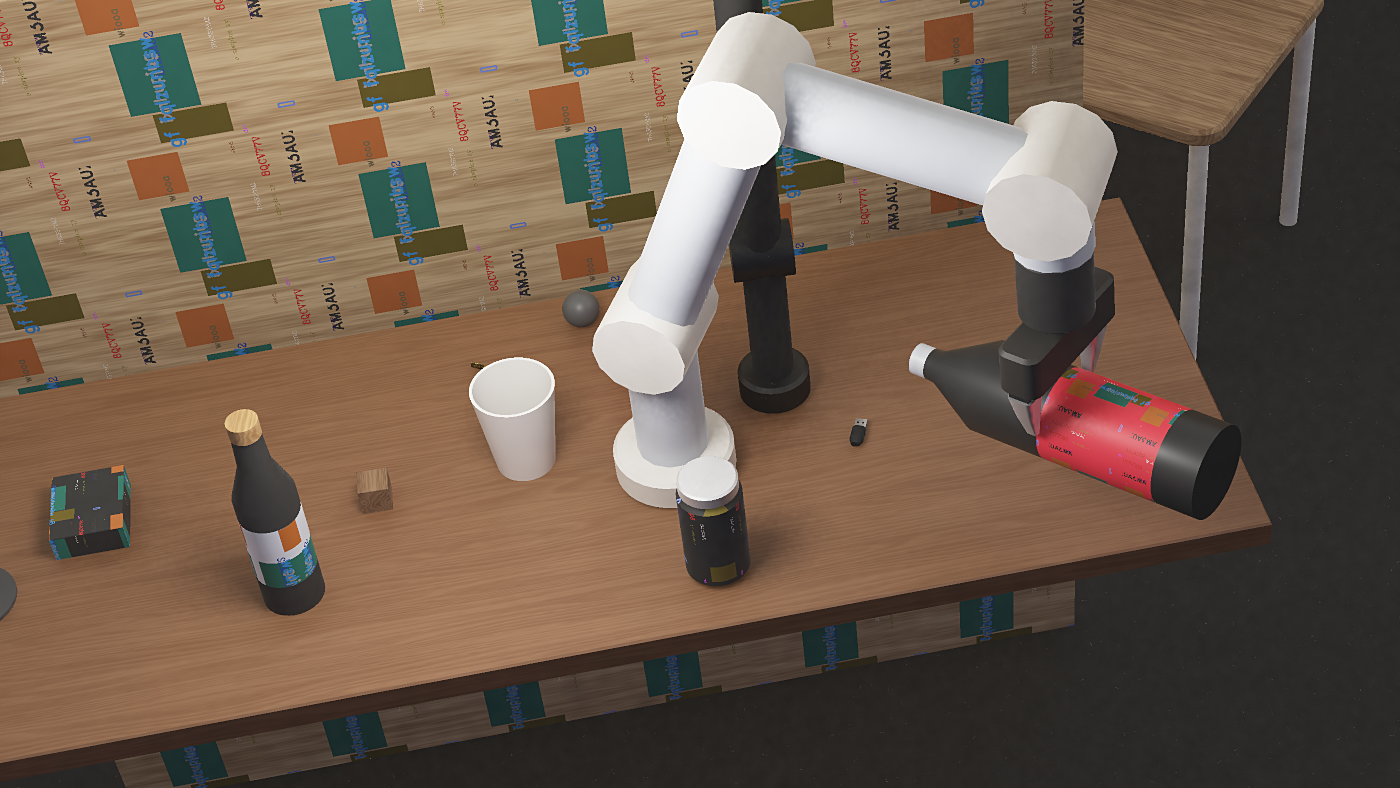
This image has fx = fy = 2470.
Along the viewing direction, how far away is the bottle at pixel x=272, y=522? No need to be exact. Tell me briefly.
The bottle at pixel x=272, y=522 sits about 2.3 m away.
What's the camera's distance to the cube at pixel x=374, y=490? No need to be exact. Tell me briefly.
I'd estimate 2.4 m.
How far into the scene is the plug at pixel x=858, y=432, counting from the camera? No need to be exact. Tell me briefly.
I'd say 2.4 m.
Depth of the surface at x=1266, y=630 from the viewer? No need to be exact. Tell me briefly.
It's about 3.4 m away.
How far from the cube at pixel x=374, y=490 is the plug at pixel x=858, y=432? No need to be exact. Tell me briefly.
I get 0.5 m.
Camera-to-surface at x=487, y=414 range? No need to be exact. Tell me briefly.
I'd estimate 2.4 m.
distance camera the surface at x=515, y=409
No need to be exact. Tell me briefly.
Looks like 2.5 m.
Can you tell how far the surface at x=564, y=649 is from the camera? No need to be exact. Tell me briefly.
It's 2.3 m away.
